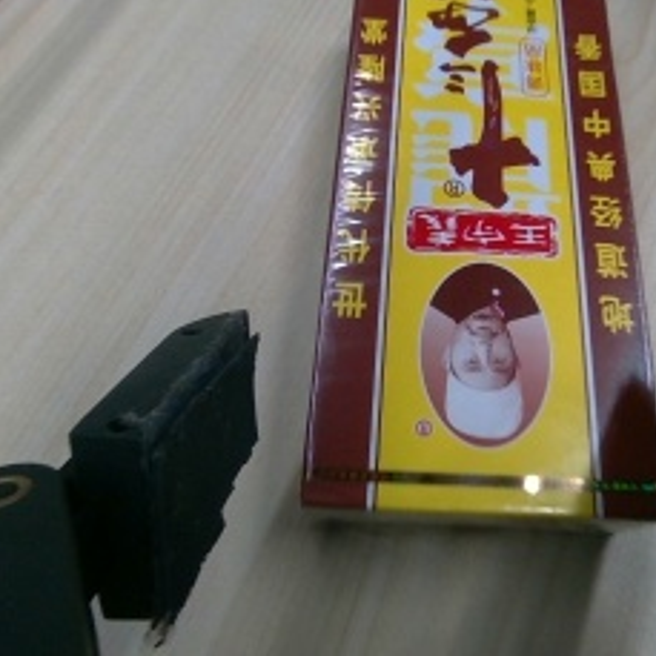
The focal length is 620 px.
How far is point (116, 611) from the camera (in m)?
0.068
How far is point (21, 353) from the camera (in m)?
0.126
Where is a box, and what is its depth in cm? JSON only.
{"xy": [482, 419], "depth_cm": 10.0}
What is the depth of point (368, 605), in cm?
11.1
